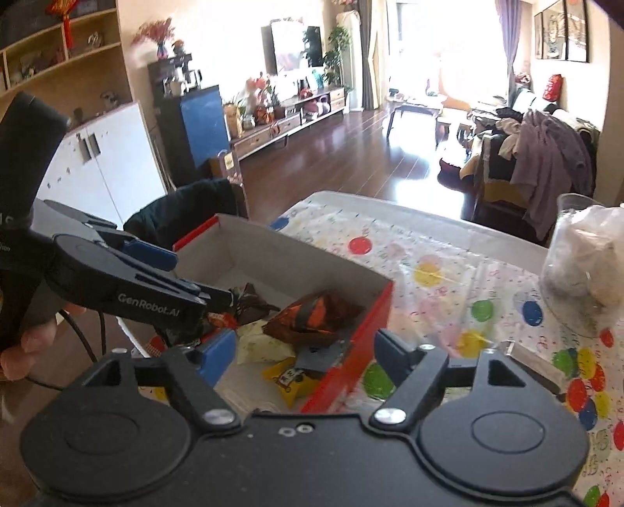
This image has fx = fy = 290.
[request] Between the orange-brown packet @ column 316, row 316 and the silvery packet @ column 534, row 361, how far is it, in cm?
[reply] ~29 cm
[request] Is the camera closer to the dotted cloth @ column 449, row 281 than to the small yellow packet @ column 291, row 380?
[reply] no
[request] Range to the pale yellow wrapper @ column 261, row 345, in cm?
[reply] About 32 cm.
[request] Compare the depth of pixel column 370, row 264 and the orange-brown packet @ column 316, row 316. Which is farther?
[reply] Farther: pixel column 370, row 264
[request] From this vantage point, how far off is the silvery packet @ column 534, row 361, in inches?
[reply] Depth: 11 in.
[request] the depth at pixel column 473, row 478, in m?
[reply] I'd estimate 0.03 m.
